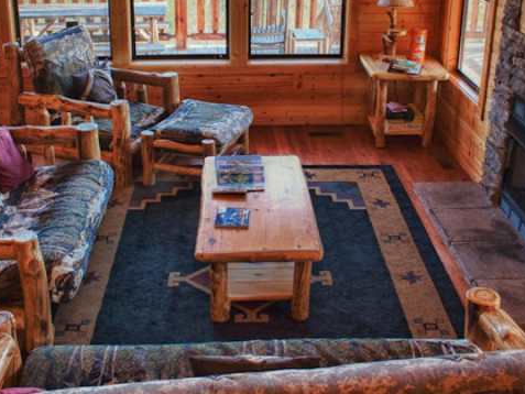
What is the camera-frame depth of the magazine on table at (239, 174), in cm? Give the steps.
Edge pixels: (215, 174), (265, 174)
Real size across the view ~ 27.8 cm
Size in the image = 265 - 215 = 50 px
Focal length ~ 740 px
Distance = focal length * real size / size in the image = 740 * 27.8 / 50 = 411.4 cm
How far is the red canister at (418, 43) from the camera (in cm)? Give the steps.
Edge pixels: (419, 27), (416, 62)
Real size across the view ~ 26.8 cm
Size in the image = sqrt((419 - 416)**2 + (62 - 27)**2) = 35 px
Distance = focal length * real size / size in the image = 740 * 26.8 / 35 = 566.6 cm
